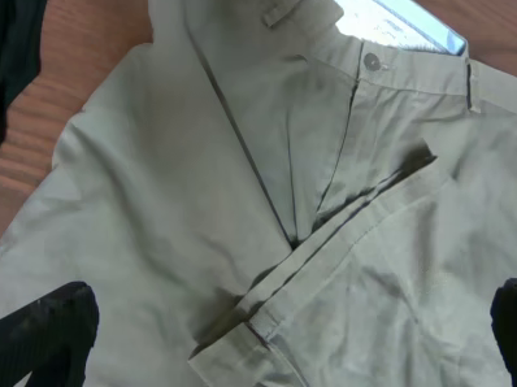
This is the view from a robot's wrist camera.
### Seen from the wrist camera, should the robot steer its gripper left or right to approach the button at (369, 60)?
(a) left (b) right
b

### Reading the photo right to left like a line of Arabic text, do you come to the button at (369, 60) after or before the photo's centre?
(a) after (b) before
b

